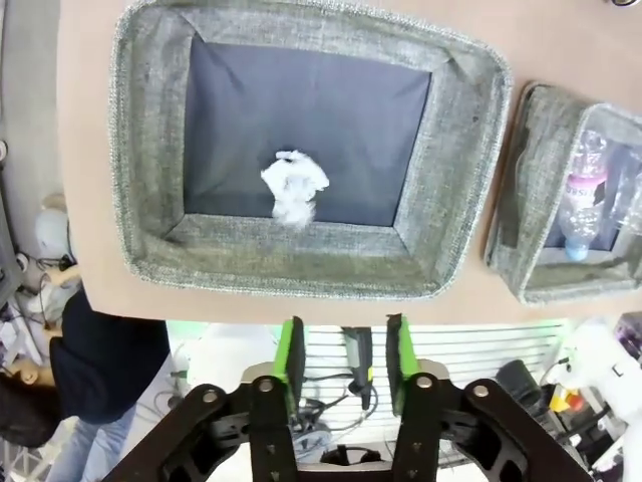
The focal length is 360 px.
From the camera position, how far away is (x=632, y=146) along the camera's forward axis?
0.34m

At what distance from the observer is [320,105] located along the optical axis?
297 mm

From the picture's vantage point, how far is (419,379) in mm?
108

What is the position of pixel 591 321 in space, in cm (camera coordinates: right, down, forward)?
(63.4, 17.9, 69.1)

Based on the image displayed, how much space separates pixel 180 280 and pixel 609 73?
1.686 feet

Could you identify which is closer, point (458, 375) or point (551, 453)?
point (551, 453)

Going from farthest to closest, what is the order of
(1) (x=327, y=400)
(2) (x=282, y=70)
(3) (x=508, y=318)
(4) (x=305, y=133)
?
(1) (x=327, y=400), (3) (x=508, y=318), (4) (x=305, y=133), (2) (x=282, y=70)

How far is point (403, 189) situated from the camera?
0.34 m

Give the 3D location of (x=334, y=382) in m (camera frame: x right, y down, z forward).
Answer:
(0.018, 0.257, 0.660)

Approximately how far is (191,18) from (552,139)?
12.38 inches

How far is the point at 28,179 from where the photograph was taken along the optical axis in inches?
41.93

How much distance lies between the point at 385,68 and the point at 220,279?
0.751 feet

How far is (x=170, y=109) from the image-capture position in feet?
0.91

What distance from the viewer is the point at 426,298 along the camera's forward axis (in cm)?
31.4

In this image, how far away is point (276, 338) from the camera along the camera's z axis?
0.59 meters

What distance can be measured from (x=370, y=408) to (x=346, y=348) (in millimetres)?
233

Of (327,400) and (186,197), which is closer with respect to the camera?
(186,197)
